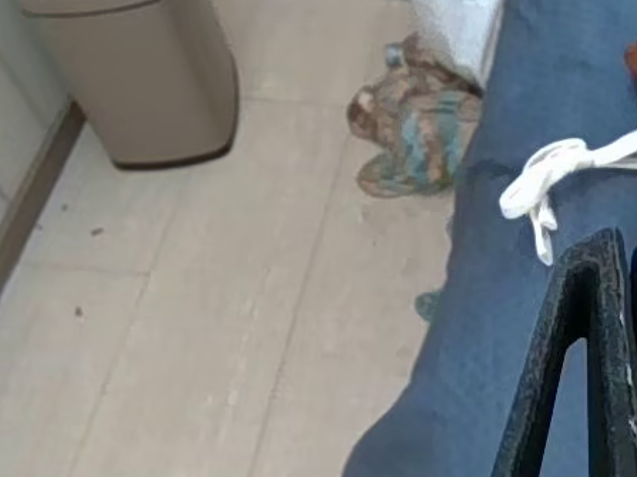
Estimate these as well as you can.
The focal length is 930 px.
The 3D distance between the surface at (205, 145) and the surface at (167, 301) comes to 23 cm.
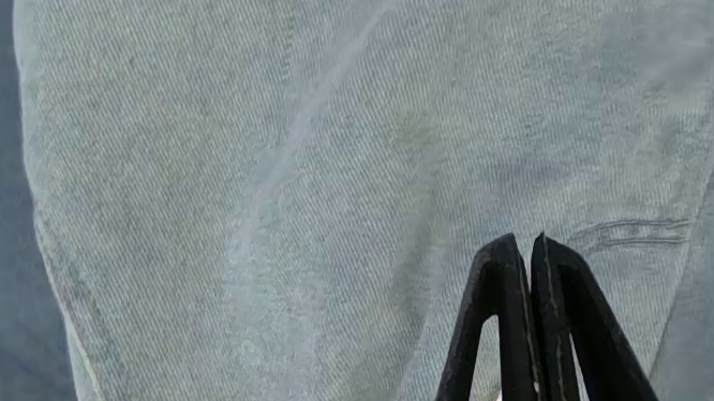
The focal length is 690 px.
The 3D distance between the surface at (69, 203) and the surface at (183, 389) comes to 7 cm.
